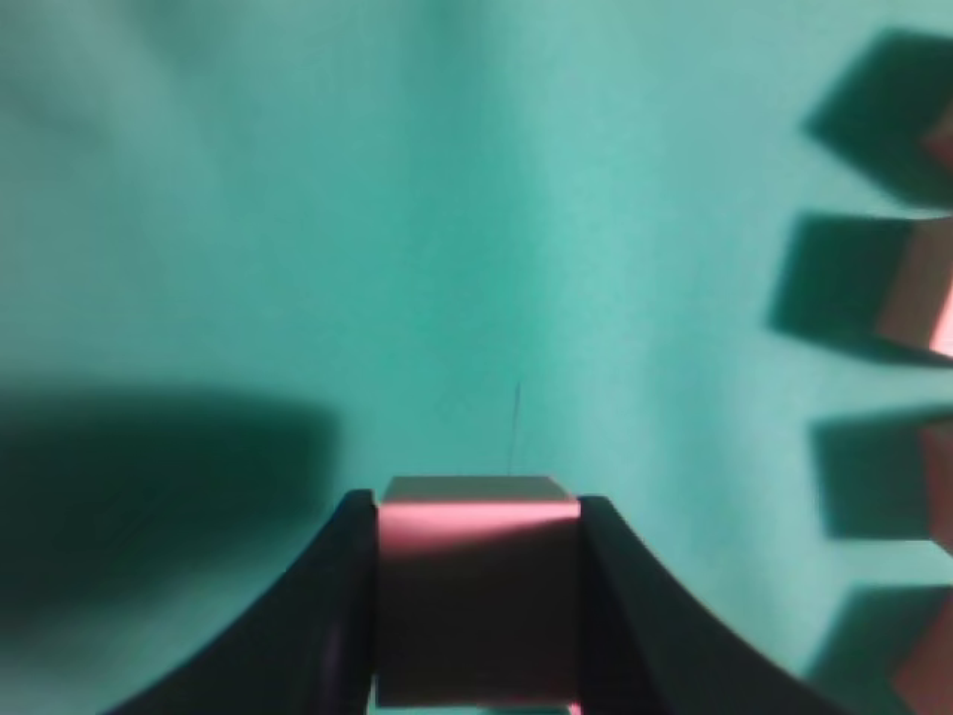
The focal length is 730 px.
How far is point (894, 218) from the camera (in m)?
0.173
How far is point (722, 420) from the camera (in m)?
0.180
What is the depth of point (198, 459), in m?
0.193
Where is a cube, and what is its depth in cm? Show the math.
Location: (478, 599)
Opposite edges: (378, 592), (575, 592)
Size in the image = 575 - 378 = 197 px
Physical size ≈ 2.9 cm
Depth = focal length × physical size / size in the image = 730 × 2.9 / 197 = 10.7 cm
